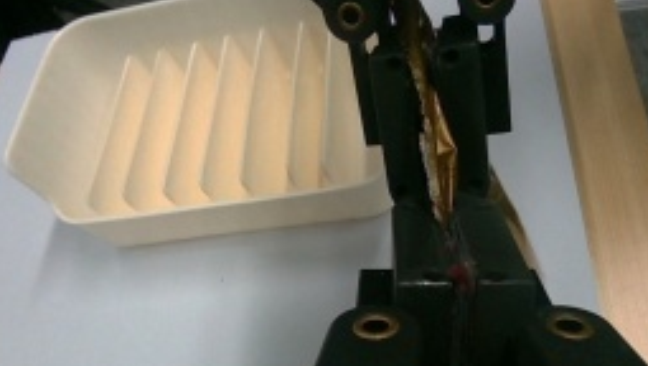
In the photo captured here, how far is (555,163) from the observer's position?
33.8cm

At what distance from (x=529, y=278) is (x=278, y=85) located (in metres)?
0.312

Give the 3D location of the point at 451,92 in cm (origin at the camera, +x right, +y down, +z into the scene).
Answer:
(2.2, -1.6, 9.5)

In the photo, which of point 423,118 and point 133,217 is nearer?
point 423,118

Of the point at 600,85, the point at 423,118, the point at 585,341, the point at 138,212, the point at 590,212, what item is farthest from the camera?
the point at 600,85

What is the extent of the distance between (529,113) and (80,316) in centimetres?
33.2

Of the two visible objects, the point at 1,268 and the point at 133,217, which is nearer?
the point at 133,217

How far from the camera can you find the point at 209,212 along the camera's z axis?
343 millimetres

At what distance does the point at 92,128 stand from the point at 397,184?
34.7 cm

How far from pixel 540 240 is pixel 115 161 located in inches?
10.55

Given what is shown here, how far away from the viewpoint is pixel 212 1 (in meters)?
0.384

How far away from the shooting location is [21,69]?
1.855 feet

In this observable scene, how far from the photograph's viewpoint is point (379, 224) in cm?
35.3

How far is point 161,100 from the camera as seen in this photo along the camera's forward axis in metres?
0.386

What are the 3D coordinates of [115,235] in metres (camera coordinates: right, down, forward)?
(-0.134, 0.035, 0.375)

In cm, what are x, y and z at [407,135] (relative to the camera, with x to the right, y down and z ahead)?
(1.6, -0.9, 10.2)

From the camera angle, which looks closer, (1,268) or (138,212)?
(138,212)

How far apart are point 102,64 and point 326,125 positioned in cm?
18.7

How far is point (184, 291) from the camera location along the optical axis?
0.371 m

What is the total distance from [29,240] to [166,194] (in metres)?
0.161

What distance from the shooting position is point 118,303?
0.381 m

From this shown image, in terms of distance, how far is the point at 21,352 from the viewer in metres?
0.383

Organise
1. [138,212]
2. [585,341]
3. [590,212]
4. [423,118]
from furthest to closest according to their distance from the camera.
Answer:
[138,212]
[590,212]
[423,118]
[585,341]
